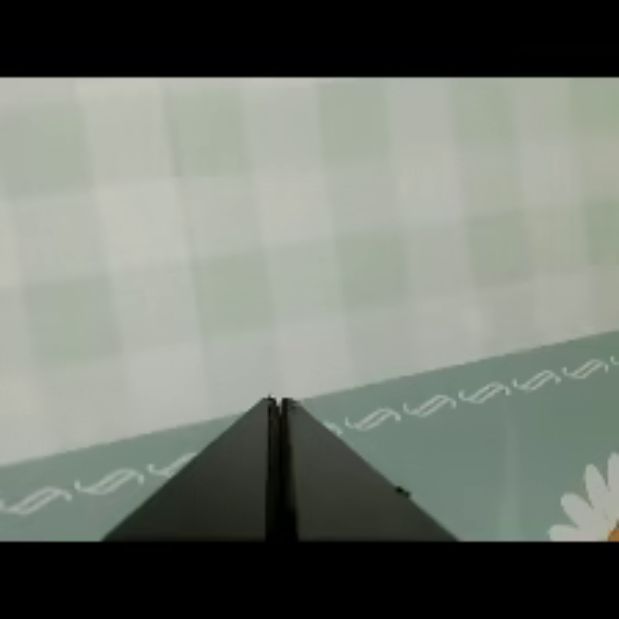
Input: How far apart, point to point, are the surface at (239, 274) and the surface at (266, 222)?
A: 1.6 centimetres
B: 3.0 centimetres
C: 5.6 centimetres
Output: B: 3.0 centimetres
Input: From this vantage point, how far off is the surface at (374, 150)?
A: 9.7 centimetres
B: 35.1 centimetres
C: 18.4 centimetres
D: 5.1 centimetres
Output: B: 35.1 centimetres
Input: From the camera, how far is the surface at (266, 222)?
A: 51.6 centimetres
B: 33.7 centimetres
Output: B: 33.7 centimetres
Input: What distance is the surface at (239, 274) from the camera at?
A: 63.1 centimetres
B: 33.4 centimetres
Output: B: 33.4 centimetres
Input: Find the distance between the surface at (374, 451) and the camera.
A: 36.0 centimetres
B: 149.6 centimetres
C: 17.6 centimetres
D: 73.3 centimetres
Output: A: 36.0 centimetres
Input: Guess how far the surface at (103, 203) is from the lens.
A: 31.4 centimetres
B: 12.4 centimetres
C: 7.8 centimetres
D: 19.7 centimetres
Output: A: 31.4 centimetres
